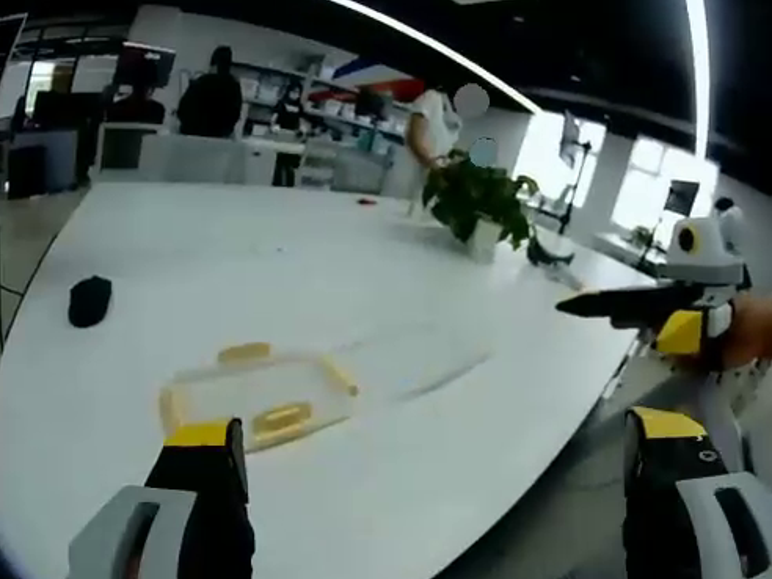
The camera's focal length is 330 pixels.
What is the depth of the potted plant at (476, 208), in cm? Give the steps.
Physical span ≈ 33.7 cm
Edges: (423, 187), (531, 230)
Span in the image = √((531 − 423)² + (230 − 187)²) = 116 px
Distance = focal length × physical span / span in the image = 330 × 33.7 / 116 = 95.9 cm
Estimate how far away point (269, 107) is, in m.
4.068
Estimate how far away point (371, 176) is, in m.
3.125
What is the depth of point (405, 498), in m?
0.229
